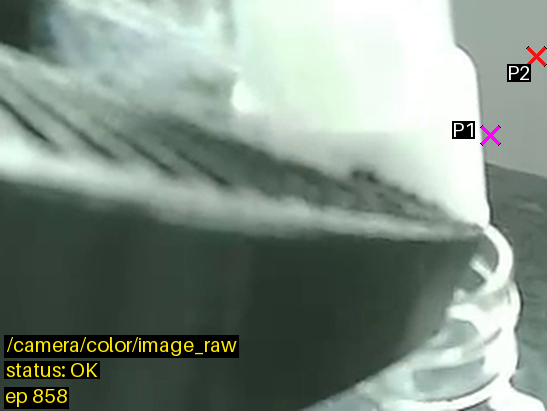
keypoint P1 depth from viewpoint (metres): 0.469
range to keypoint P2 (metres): 0.437
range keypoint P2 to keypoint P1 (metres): 0.053
